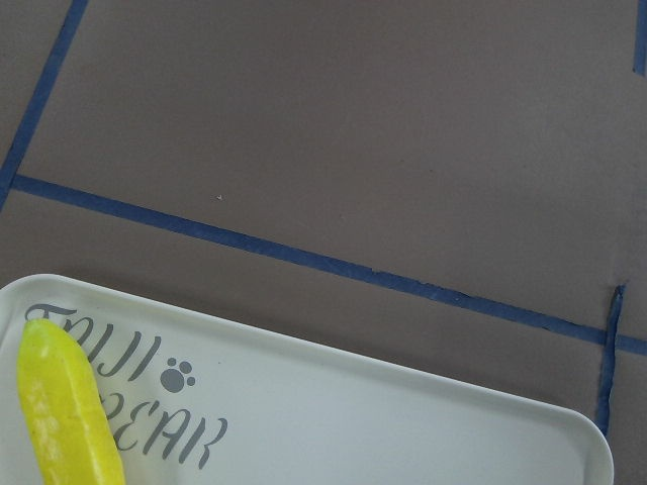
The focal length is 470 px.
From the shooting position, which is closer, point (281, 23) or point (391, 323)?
point (391, 323)

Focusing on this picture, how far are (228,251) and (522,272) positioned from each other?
19.5 centimetres

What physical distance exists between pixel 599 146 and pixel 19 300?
0.40 metres

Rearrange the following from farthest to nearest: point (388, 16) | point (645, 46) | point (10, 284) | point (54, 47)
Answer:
point (645, 46) > point (388, 16) > point (54, 47) > point (10, 284)

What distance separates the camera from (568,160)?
1.108 ft

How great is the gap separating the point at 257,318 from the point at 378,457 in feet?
0.36

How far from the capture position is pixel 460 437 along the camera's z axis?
0.29 metres

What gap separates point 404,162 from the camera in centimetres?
32.3

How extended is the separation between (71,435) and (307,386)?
0.13m

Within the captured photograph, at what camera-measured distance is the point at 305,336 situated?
29.2 cm

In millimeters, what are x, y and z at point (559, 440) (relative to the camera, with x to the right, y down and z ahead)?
(148, 123, 294)

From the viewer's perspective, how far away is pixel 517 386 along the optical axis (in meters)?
0.30

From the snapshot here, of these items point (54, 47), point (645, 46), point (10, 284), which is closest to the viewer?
point (10, 284)

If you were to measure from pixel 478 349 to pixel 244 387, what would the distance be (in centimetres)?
15.0

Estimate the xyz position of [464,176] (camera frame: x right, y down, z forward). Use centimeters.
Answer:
(9.7, -4.8, 32.6)

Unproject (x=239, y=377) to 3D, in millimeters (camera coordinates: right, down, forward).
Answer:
(-51, 79, 281)

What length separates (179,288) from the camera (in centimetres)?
28.9

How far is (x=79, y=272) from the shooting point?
284 mm

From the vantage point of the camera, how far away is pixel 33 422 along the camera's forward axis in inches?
9.42

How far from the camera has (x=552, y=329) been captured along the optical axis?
31.2cm

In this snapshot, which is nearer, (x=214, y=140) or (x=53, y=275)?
(x=53, y=275)

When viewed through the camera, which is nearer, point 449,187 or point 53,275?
point 53,275

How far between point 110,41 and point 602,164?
354 mm
